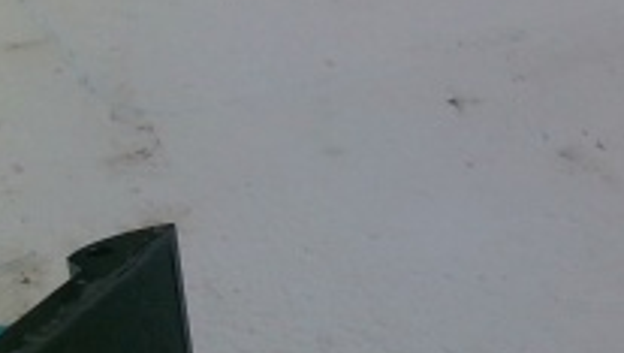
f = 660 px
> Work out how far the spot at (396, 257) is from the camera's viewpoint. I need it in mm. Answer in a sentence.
The spot at (396, 257) has a depth from the camera of 184 millimetres.
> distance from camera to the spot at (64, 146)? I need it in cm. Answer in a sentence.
The spot at (64, 146) appears at a camera distance of 22.9 centimetres.
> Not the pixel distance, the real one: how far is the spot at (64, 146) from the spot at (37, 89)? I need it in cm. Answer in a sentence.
The segment joining the spot at (64, 146) and the spot at (37, 89) has a length of 4.3 centimetres.
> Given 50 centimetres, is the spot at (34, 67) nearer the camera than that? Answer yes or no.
Yes
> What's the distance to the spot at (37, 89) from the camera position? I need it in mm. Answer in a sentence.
The estimated depth of the spot at (37, 89) from the camera is 260 millimetres.
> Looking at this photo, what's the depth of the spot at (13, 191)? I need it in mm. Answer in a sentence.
The distance from the camera to the spot at (13, 191) is 207 millimetres.
